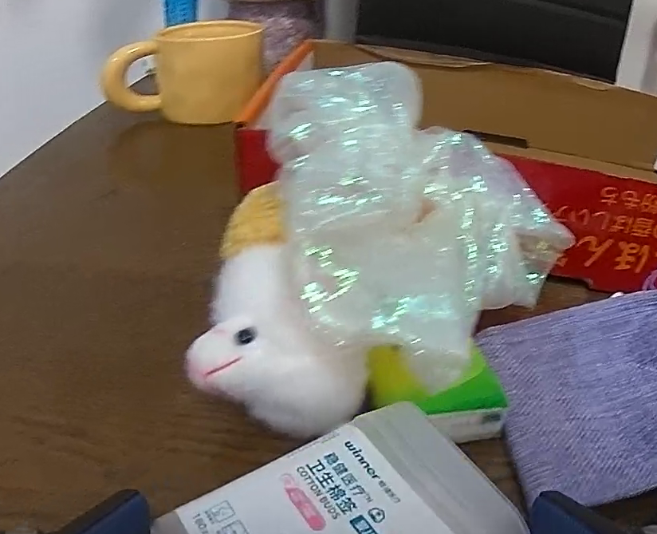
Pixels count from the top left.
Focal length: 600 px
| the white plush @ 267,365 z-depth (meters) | 0.188 |
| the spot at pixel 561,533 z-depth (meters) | 0.112 |
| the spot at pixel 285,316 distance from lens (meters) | 0.196 |
